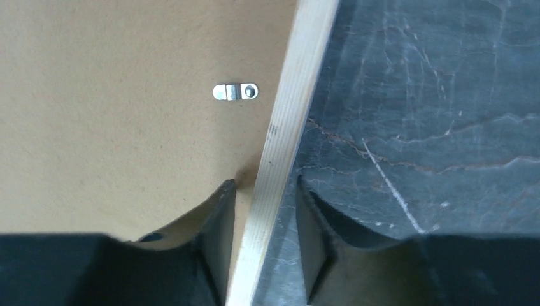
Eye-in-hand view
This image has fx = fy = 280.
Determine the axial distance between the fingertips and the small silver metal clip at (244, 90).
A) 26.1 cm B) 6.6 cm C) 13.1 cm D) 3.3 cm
D) 3.3 cm
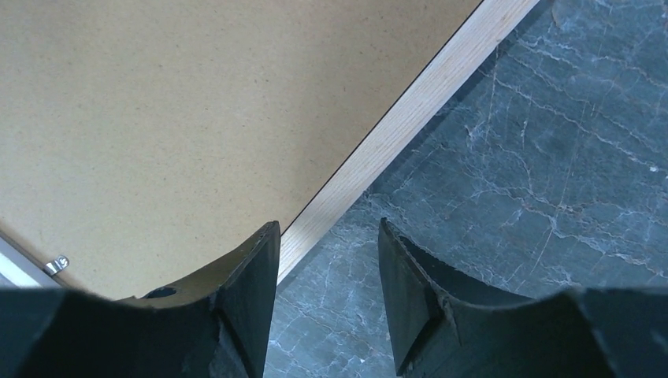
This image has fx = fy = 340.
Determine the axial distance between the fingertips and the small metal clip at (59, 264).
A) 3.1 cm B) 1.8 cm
B) 1.8 cm
